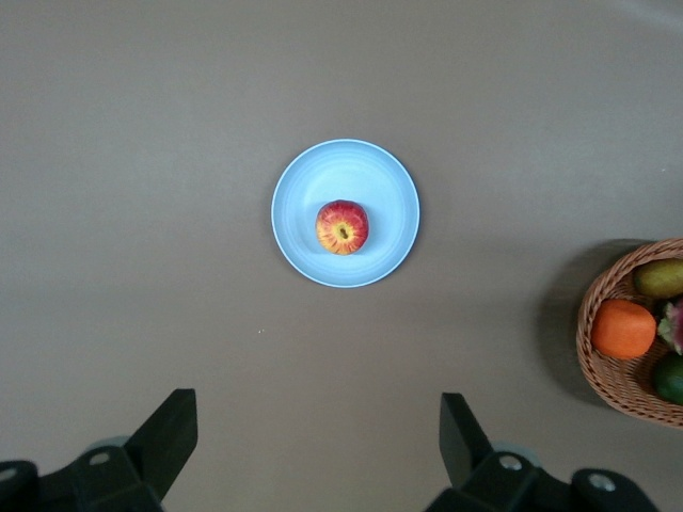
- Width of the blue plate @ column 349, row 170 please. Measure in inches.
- About 7.8 inches.
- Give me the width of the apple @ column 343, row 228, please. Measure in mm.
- 67 millimetres
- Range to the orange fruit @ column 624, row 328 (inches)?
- Around 19.9 inches.
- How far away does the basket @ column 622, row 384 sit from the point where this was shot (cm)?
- Roughly 56.8 centimetres from the viewpoint.
